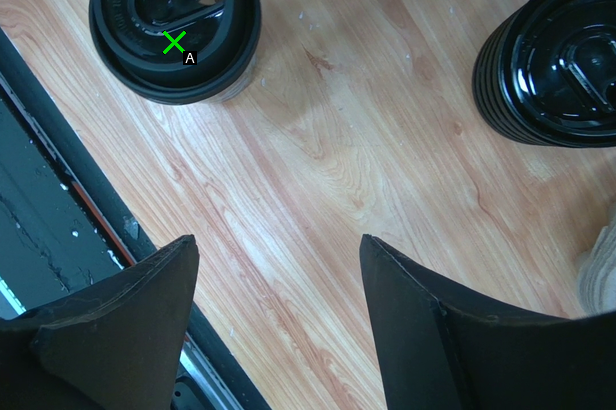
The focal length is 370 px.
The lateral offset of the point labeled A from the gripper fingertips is 5 cm to the left.
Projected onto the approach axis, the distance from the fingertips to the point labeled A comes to 9 cm.
